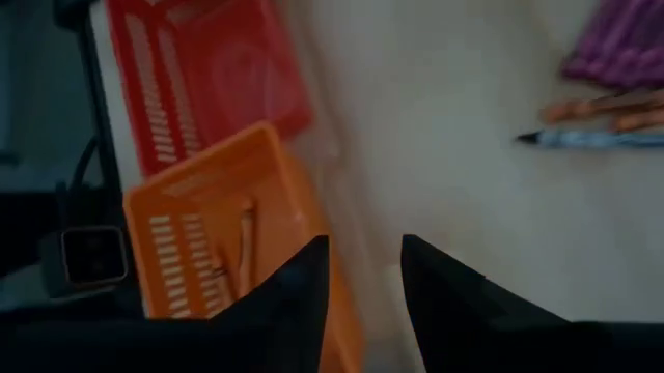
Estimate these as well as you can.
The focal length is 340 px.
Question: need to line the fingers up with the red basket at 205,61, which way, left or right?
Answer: left

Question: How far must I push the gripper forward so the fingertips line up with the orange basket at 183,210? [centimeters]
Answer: 12.2 centimeters

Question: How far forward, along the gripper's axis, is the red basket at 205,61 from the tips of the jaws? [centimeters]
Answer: 19.1 centimeters

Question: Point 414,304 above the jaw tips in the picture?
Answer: no

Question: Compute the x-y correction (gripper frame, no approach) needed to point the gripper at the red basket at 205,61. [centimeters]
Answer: left 11.3 centimeters and up 5.6 centimeters

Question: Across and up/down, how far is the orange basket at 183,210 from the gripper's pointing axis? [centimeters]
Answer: left 11.7 centimeters and down 4.3 centimeters

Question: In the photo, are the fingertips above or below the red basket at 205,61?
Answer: below

